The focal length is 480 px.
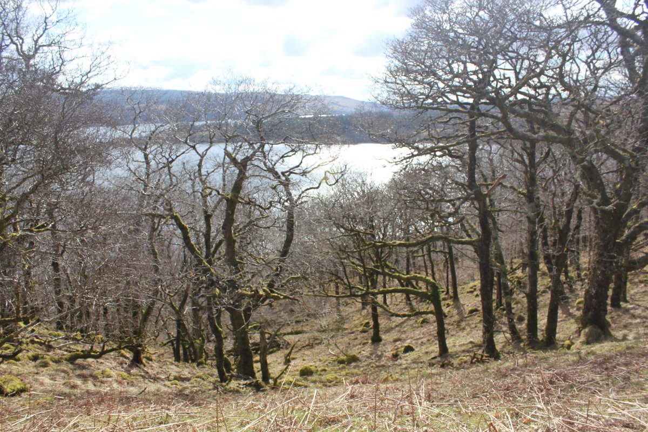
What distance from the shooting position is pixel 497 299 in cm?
1889

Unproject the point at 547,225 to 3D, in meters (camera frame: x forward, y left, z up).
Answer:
(15.21, -7.15, -0.32)

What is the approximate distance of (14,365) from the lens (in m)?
9.25

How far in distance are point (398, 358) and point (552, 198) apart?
695 cm

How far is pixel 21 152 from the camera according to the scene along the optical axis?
806cm

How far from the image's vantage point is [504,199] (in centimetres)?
1560

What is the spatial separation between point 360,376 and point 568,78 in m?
7.25

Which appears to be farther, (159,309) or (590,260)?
(159,309)

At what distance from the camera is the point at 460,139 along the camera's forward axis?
34.3 ft

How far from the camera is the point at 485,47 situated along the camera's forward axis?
8.82 m

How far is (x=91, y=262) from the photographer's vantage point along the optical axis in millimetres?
7672

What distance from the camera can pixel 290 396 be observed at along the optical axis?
486cm

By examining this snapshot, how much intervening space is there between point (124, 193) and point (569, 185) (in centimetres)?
1456

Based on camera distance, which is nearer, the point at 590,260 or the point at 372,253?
the point at 590,260

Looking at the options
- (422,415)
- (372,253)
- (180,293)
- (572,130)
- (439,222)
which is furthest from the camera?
(372,253)

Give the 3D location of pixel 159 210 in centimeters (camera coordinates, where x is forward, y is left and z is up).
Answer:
(1455, 503, 17)

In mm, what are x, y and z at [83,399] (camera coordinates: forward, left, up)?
(6164, 3116, -2375)

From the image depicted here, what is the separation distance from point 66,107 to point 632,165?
10.3 metres

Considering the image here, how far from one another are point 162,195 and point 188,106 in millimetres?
3812

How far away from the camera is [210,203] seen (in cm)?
1547

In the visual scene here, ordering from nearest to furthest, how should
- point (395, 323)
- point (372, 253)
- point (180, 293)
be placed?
point (180, 293) → point (372, 253) → point (395, 323)

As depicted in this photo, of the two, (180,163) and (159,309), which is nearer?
(159,309)

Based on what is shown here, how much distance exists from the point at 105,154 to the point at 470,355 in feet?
34.1
